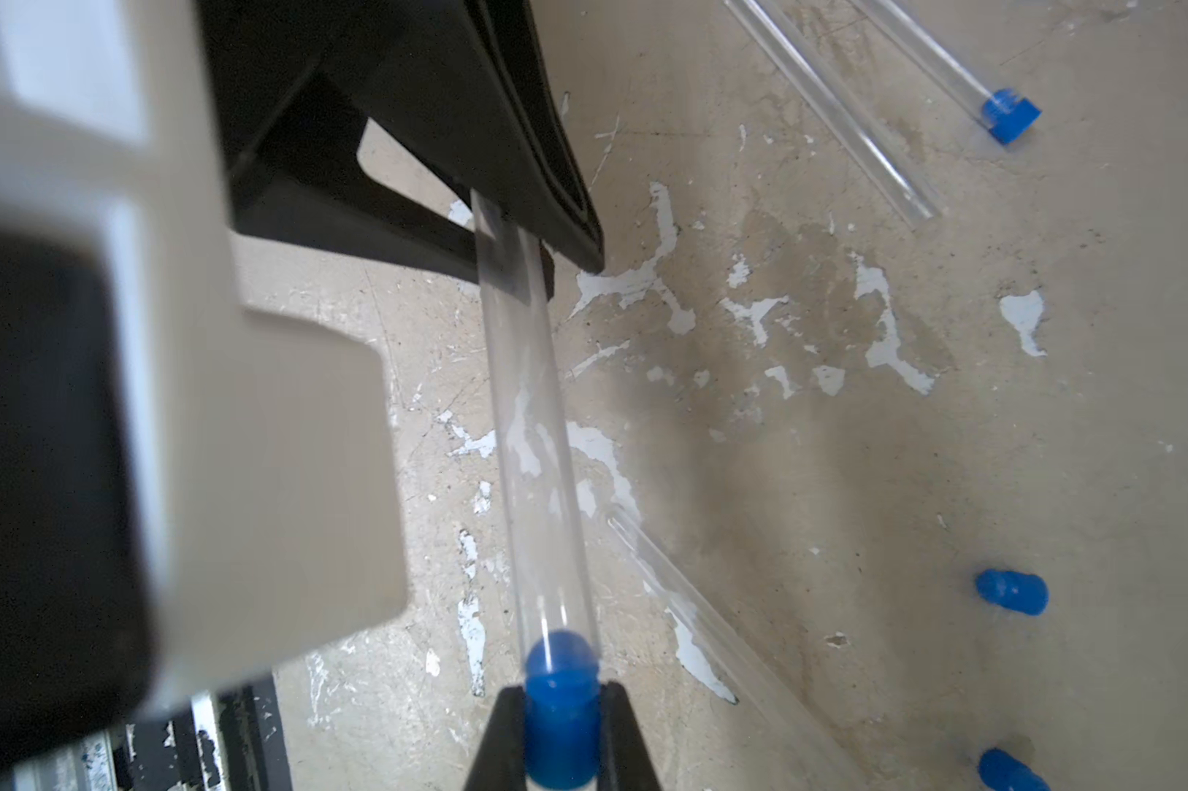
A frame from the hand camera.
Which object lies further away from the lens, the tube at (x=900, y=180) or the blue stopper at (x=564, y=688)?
The tube is more distant.
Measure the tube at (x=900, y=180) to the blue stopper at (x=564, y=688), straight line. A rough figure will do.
My estimate is 28 cm.
